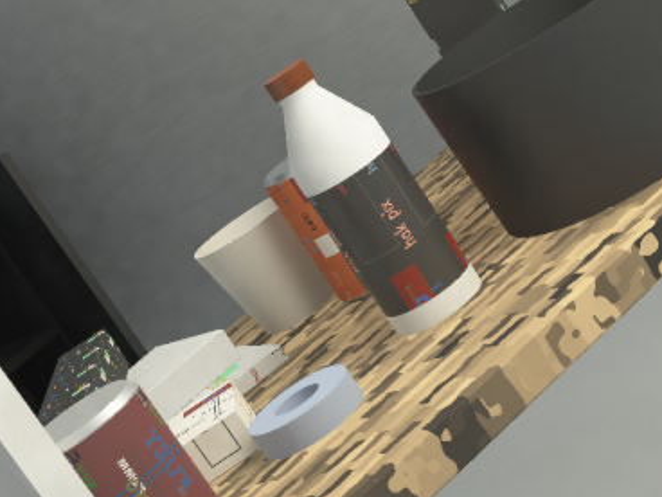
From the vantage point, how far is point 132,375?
1.26 metres

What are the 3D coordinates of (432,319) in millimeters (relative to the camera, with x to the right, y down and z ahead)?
(63, 44, 1039)

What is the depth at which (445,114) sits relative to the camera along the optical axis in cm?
107.1

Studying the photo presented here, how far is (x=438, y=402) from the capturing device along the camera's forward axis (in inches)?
35.52

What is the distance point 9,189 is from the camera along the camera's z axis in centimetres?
230.3

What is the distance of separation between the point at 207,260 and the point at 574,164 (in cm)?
33.3

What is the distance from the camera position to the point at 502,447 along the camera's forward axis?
2671 mm

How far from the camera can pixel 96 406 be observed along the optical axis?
84.6 centimetres

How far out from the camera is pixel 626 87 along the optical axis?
1015mm

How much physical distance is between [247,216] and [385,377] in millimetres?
347

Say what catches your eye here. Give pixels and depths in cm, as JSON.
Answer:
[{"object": "cup", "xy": [265, 269], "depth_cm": 124.4}, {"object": "bottle", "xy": [371, 204], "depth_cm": 102.3}]

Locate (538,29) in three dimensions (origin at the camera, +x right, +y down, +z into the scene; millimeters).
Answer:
(148, -156, 1200)

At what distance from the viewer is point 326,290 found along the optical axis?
1.27 m
